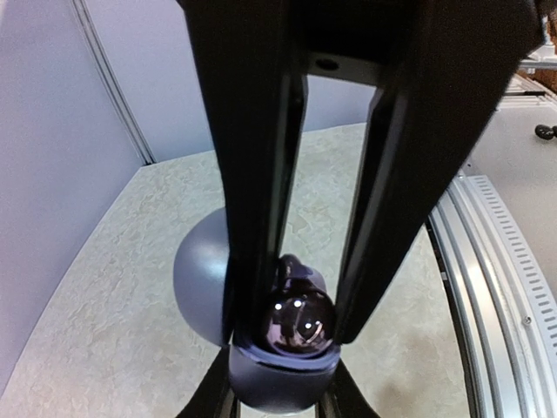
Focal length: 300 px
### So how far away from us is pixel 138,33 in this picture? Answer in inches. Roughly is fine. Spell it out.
twenty-six inches

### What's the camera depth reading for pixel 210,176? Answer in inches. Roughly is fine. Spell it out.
twenty-seven inches

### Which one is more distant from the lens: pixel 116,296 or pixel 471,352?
pixel 116,296

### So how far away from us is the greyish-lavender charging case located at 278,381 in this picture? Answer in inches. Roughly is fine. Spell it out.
two inches

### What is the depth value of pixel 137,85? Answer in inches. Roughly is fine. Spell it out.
thirty inches

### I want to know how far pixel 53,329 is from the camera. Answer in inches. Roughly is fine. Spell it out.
sixteen inches

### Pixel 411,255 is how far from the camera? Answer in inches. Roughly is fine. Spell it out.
fourteen inches

